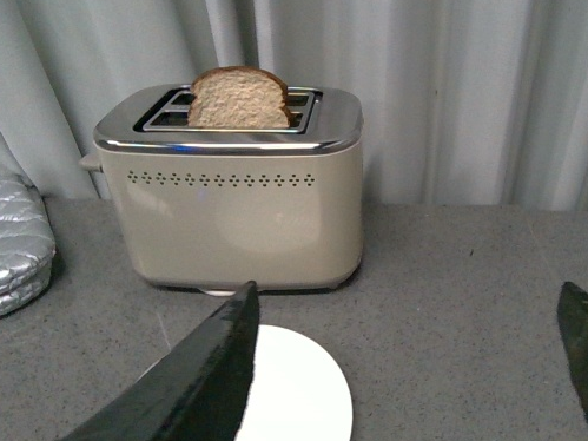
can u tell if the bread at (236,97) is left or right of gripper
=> I'd say left.
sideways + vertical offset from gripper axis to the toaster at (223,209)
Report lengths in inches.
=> Shift 5.4 in to the left and 6.6 in down.
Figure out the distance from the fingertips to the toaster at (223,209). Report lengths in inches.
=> 14.3 in, roughly.
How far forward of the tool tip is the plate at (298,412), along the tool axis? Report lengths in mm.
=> 164 mm in the pointing direction.
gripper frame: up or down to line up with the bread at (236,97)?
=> For pointing at the bread at (236,97), the required vertical shift in the gripper's own frame is down.
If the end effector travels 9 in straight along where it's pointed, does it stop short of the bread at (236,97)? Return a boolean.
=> true
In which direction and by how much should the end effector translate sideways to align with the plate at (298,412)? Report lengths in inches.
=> That's 2.4 in to the left.
